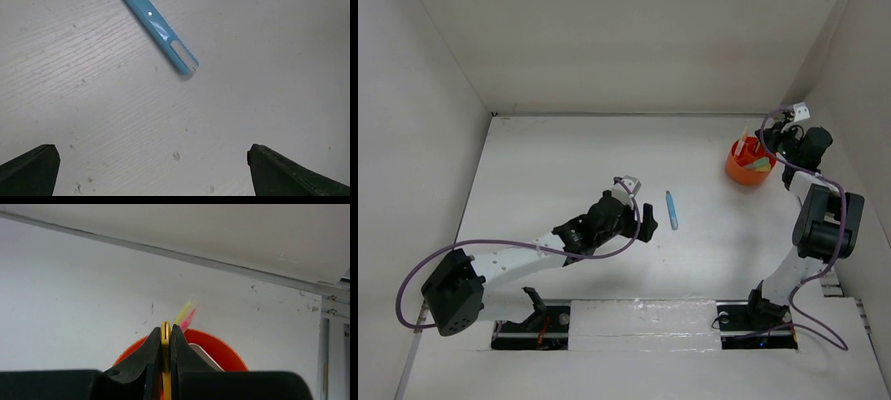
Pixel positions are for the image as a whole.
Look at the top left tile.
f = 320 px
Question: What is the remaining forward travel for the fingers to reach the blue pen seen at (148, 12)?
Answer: 181 millimetres.

